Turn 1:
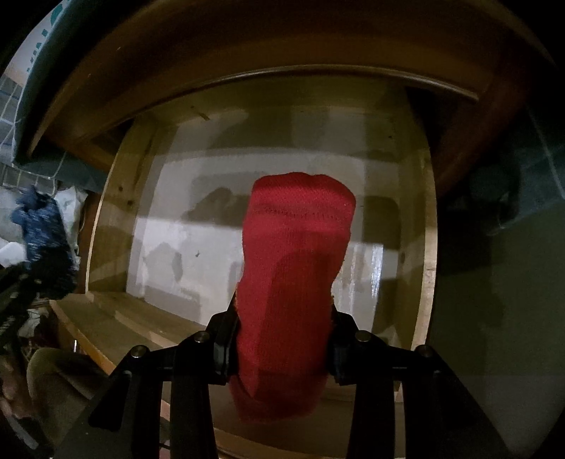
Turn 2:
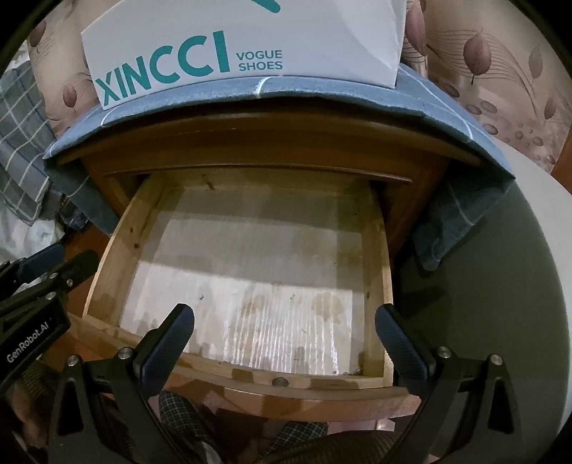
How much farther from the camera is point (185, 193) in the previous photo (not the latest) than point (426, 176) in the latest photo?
3.3 in
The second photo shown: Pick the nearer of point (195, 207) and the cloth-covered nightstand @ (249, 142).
the cloth-covered nightstand @ (249, 142)
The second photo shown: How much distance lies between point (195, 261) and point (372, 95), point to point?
11.5 in
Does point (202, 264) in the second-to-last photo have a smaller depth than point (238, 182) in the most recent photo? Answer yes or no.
yes
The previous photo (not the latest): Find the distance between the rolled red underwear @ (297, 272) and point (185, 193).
8.8 in
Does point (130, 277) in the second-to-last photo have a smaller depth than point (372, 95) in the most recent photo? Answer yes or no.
no
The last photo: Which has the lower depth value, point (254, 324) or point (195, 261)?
point (254, 324)
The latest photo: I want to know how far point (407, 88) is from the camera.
4.7 in
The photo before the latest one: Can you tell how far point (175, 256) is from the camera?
9.5 in
